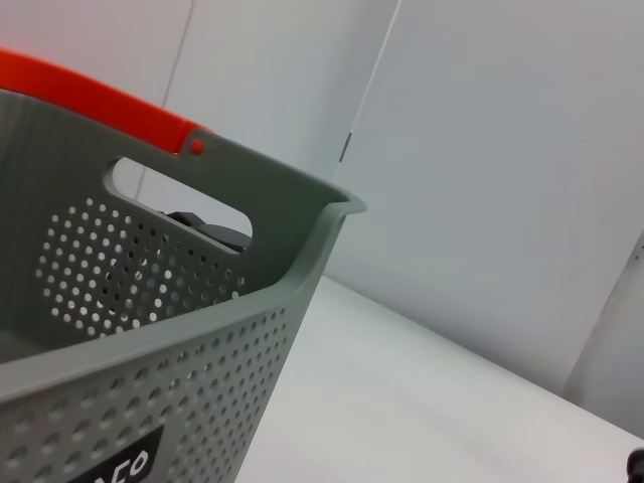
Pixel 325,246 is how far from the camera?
26.9 cm.
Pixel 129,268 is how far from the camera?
39.2 cm.
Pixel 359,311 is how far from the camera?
77.2 cm.
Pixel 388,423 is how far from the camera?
51.6 cm.
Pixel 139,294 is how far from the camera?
39.1 cm.
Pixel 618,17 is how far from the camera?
70.8 cm.
